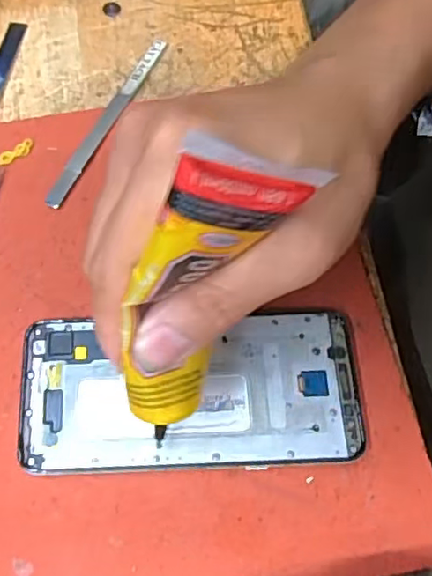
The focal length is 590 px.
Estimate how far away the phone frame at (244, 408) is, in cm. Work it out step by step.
Opposite edges: (19, 399), (358, 386)
Actual size ≈ 15.2 cm
Size in pixels = √((358 − 19)² + (399 − 386)²) = 339 px
Depth = focal length × actual size ÷ size in pixels = 590 × 15.2 ÷ 339 = 26.5 cm
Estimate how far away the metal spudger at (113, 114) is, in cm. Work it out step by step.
Opposite edges: (161, 39), (49, 206)
Actual size ≈ 11.1 cm
Size in pixels = √((161 − 49)² + (206 − 39)²) = 201 px
Depth = focal length × actual size ÷ size in pixels = 590 × 11.1 ÷ 201 = 32.6 cm
